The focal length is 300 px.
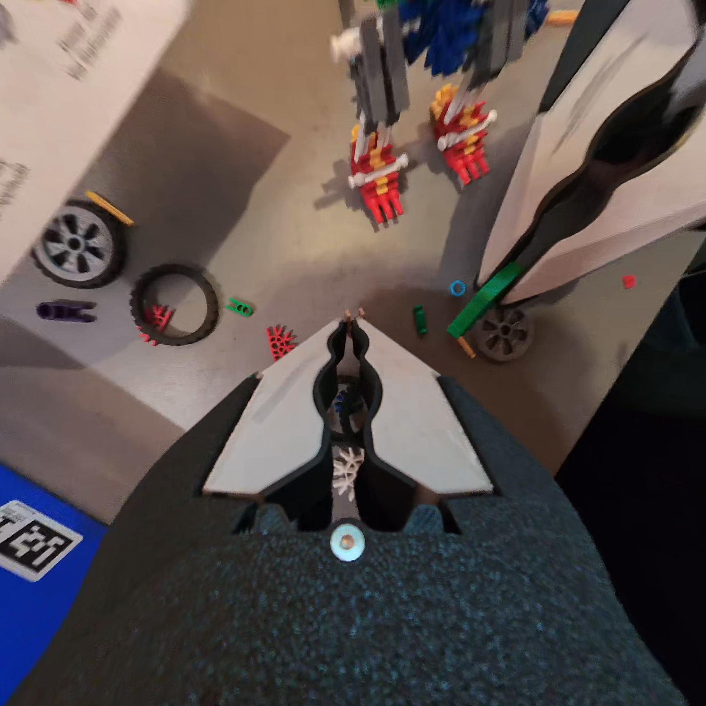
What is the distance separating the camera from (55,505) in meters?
0.167

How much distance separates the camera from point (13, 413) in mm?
167

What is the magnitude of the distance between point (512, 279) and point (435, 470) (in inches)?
3.36

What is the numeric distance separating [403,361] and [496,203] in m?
0.143

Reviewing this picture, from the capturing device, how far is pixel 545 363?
19.7 cm

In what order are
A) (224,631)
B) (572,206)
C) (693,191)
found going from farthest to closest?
(572,206), (693,191), (224,631)

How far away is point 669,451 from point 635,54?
209 millimetres

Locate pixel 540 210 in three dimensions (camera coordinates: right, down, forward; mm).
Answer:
(69, -52, 108)

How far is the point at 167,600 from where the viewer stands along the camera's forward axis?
4.5 cm

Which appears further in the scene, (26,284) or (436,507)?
(26,284)

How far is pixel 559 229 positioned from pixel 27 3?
236 millimetres

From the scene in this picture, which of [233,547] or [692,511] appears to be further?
[692,511]

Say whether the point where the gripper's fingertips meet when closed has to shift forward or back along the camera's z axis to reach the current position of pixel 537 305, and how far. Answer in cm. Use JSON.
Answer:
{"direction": "forward", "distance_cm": 4.0}

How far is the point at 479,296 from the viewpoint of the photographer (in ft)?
0.379

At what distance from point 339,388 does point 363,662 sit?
14.6 cm

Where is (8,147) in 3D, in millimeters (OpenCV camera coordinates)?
(-88, -52, 75)

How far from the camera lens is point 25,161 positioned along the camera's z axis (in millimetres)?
78

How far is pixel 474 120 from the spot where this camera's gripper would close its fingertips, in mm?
124

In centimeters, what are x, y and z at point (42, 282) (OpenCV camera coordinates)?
(-17.0, -3.9, 16.2)

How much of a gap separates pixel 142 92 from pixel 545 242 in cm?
24.6

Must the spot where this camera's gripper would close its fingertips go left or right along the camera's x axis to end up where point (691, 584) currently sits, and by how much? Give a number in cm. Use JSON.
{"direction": "right", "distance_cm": 17.1}

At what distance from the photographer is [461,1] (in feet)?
0.326

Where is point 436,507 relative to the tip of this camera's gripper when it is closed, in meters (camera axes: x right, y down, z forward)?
(0.017, 0.047, -0.091)

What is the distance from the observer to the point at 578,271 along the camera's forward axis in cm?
10.8

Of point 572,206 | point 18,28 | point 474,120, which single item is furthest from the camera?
point 572,206

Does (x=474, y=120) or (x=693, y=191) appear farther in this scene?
(x=474, y=120)

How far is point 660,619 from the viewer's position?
15.3cm
